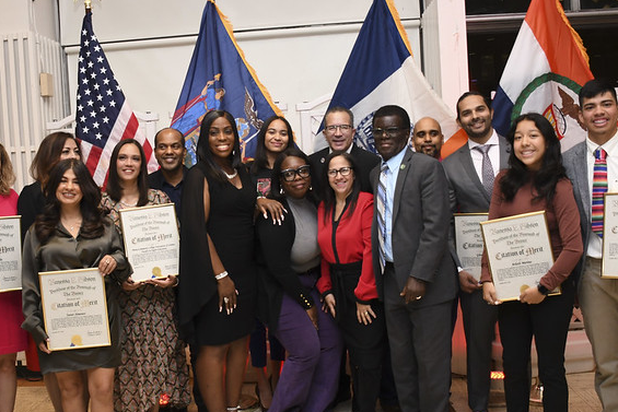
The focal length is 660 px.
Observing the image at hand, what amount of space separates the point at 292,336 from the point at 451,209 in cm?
107

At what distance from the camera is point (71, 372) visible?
3010 mm

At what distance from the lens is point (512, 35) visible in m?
6.01

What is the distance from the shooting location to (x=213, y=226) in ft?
11.0

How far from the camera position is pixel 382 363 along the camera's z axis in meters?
3.68

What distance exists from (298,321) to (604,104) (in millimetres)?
1808

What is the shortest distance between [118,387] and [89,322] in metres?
0.54

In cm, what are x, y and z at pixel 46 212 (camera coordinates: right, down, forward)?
(-123, 3, 300)

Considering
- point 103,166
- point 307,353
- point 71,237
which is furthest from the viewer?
point 103,166

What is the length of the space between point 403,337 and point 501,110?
167cm

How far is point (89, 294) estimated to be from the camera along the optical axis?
2965mm

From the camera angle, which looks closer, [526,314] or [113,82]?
[526,314]

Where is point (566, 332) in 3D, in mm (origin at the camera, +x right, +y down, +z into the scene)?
(1173, 582, 3105)

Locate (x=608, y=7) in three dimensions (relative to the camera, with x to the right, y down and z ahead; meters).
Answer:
(2.58, -1.72, 5.91)

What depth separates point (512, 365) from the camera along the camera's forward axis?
3.22m

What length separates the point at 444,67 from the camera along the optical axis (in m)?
5.15

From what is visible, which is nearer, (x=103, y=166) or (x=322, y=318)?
(x=322, y=318)

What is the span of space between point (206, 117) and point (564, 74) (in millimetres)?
2292

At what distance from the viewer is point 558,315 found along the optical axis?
305 centimetres

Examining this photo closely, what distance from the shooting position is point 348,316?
136 inches

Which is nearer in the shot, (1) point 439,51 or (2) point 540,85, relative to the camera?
(2) point 540,85

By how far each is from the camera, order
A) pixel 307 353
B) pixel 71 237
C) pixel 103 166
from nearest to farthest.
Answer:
1. pixel 71 237
2. pixel 307 353
3. pixel 103 166

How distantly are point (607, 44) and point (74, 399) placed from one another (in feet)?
17.5
